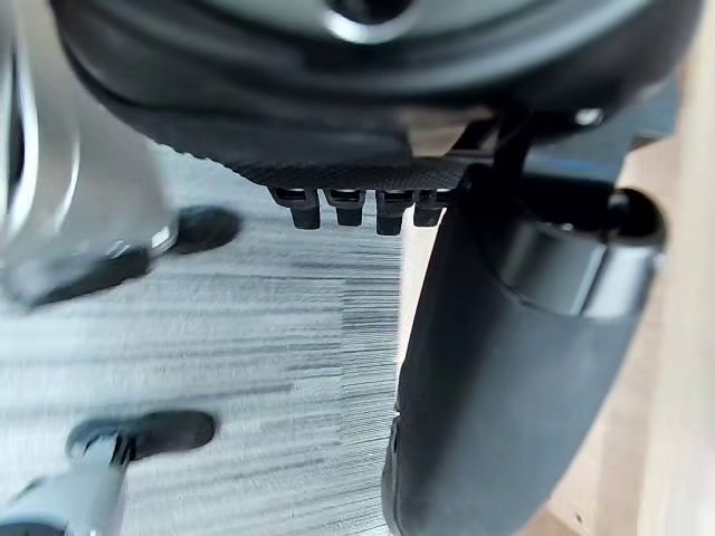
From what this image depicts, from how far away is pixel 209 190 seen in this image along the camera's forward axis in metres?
0.529

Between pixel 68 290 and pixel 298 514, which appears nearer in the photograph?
pixel 68 290

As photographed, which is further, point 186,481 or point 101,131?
point 186,481

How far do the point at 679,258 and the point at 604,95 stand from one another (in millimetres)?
299

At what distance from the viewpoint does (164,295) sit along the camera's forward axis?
51.6 centimetres

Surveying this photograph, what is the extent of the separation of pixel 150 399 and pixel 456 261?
608 mm

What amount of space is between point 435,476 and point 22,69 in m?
0.214

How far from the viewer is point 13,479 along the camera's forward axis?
453 millimetres

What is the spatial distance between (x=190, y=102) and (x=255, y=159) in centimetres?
1.6

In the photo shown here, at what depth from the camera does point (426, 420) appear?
6.8cm

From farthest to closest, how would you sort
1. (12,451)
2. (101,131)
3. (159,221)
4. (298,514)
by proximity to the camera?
(298,514)
(12,451)
(159,221)
(101,131)

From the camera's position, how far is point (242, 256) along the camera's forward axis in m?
0.556

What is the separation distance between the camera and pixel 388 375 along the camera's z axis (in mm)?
674

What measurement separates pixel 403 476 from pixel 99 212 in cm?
21.7

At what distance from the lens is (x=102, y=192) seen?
18.7 cm

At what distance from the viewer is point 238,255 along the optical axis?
553 millimetres

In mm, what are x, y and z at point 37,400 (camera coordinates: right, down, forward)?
(-470, 162, 462)

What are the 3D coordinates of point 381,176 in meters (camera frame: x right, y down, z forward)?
(0.002, -0.024, 0.075)

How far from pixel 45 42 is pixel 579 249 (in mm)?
217

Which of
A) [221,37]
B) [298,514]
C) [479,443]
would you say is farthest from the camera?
[298,514]

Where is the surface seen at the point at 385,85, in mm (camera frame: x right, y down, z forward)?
(2, -25, 43)

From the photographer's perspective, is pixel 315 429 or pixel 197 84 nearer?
pixel 197 84

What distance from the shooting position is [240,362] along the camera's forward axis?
0.565m
